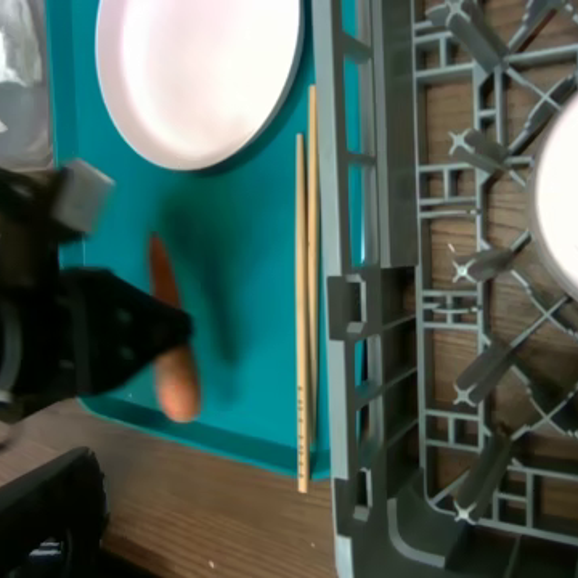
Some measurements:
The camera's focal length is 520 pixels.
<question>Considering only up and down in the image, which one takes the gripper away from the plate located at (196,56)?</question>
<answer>down</answer>
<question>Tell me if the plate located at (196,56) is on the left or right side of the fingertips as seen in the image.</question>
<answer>left</answer>
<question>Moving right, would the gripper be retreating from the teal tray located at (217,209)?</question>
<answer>yes</answer>
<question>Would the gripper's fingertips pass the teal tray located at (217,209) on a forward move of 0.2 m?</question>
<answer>no</answer>
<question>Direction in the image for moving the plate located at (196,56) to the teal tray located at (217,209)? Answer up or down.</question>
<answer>down</answer>
